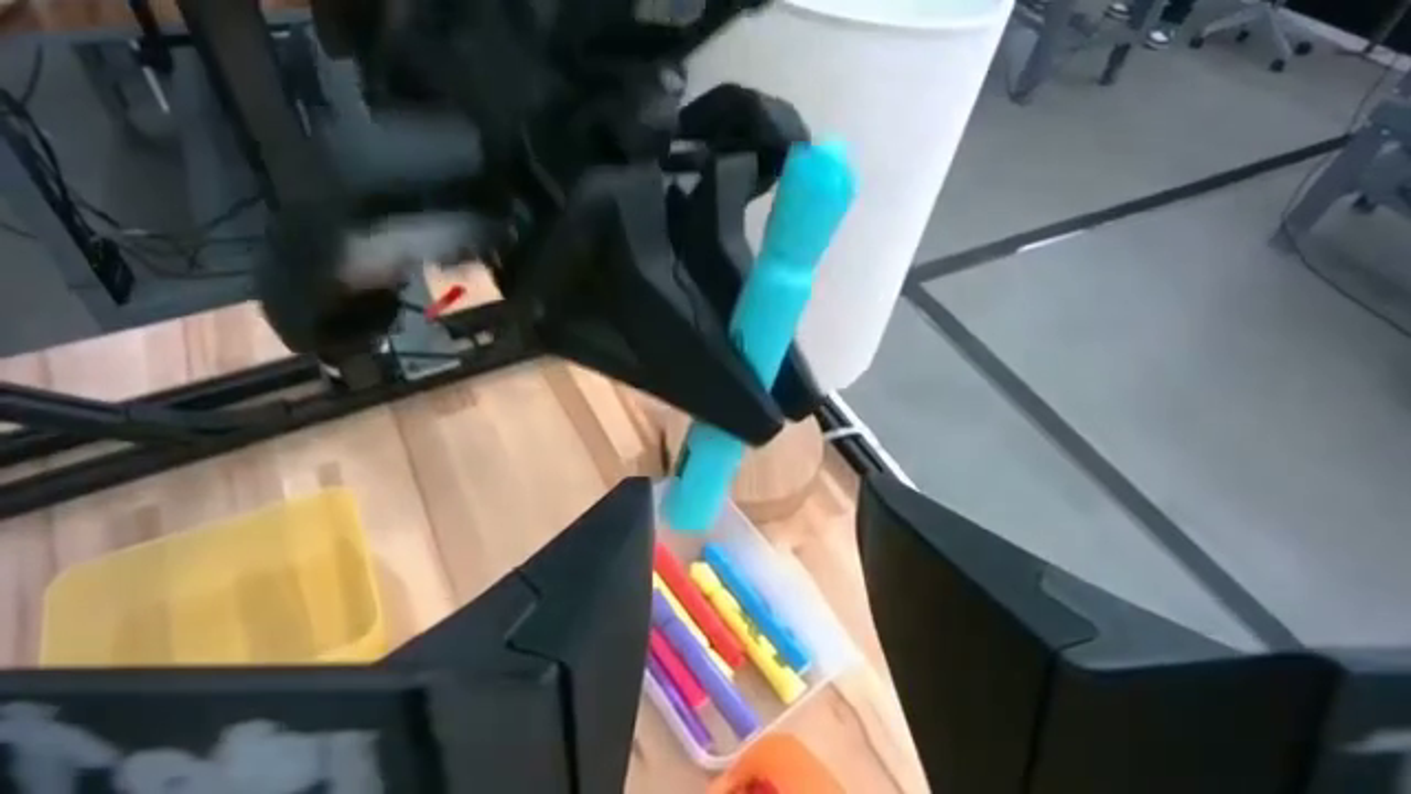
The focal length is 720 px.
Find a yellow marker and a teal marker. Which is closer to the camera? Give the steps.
Yellow marker: at (781, 676), depth ≈ 50.7 cm
Teal marker: at (816, 190), depth ≈ 15.2 cm
Compare the depths: 15.2 < 50.7
Closer: teal marker
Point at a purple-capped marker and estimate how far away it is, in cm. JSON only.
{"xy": [733, 706], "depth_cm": 47.7}
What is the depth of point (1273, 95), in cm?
348.4
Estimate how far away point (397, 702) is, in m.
0.035
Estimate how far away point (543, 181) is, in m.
0.172
